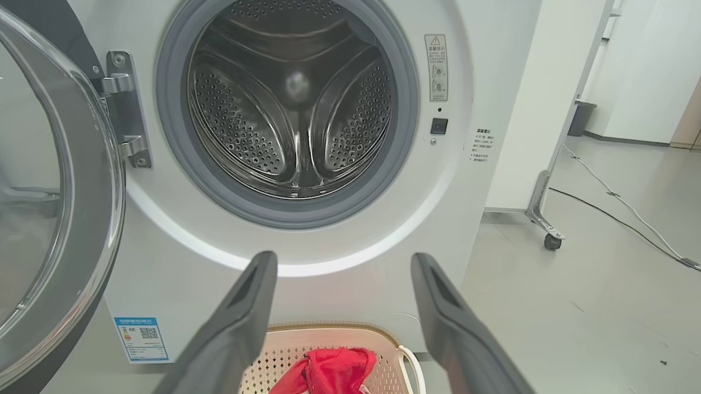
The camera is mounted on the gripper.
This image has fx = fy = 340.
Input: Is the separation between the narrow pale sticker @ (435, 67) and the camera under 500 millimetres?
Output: Yes
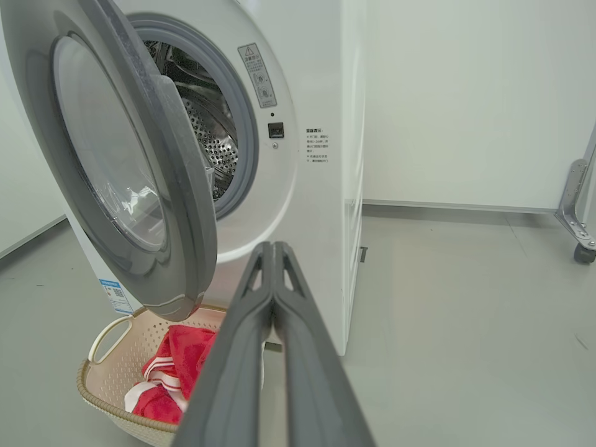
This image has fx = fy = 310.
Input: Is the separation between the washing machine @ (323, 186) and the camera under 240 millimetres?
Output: No
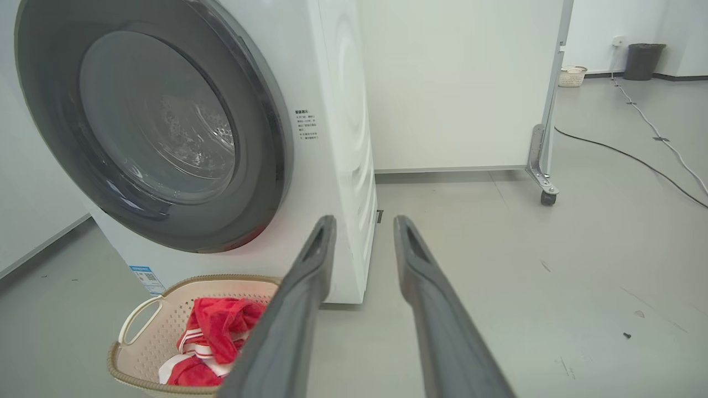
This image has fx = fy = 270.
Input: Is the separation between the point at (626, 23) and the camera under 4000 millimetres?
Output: Yes
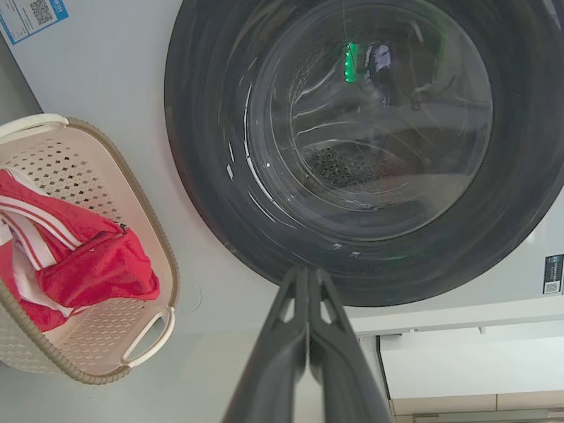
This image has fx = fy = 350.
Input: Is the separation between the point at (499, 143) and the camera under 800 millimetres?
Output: Yes
